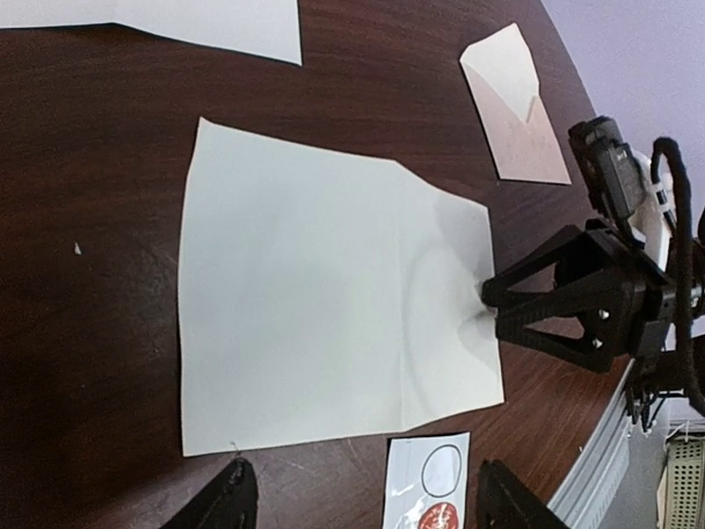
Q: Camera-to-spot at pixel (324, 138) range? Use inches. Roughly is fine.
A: The spot at pixel (324, 138) sits about 8 inches away.
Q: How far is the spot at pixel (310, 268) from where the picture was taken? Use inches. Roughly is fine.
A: Looks like 7 inches.
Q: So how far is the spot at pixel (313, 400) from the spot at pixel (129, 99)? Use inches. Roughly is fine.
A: Straight line: 6 inches.
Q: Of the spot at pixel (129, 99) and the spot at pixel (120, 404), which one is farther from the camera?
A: The spot at pixel (129, 99) lies farther out.
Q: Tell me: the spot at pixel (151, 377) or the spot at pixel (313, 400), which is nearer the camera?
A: the spot at pixel (151, 377)
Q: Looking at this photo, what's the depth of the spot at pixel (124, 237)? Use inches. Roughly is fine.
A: It's about 5 inches away.
